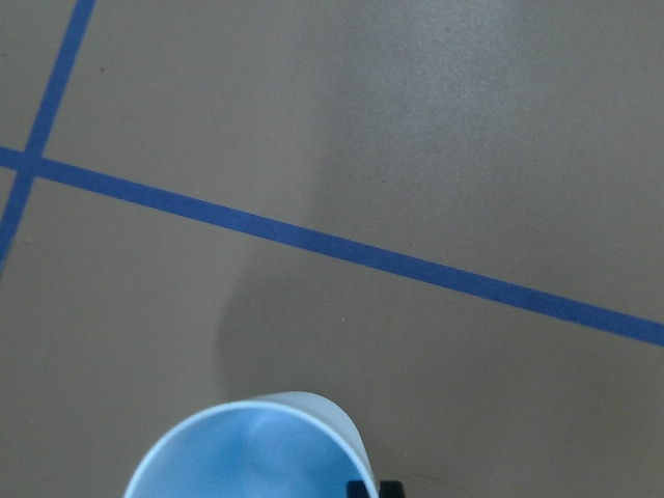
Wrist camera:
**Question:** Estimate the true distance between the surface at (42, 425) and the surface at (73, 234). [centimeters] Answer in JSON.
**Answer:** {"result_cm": 9.2}

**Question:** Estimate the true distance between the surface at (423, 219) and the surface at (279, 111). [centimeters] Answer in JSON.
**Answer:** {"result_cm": 8.9}

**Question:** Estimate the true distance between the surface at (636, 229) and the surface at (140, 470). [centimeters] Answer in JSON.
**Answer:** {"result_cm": 23.1}

